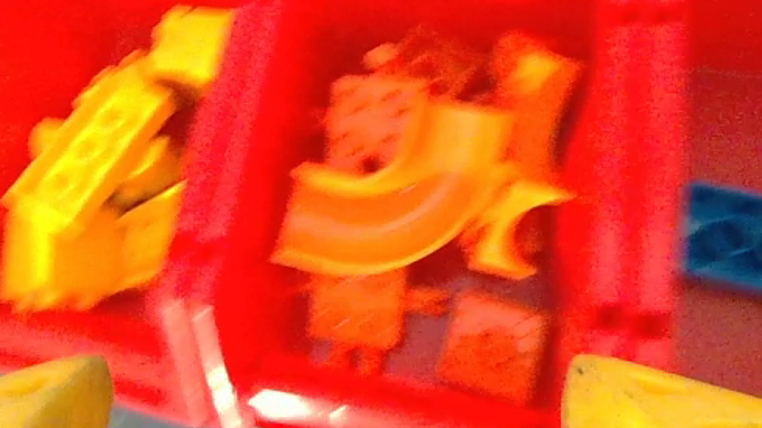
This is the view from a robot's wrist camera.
> Suppose the image is mirrored so that its left and right trade places. Is the blue plastic brick at (758, 243) then on the left or right side?
left
> With x increasing rightward, is the step dx from the red tray at (208, 352) to the image centre positive?
yes
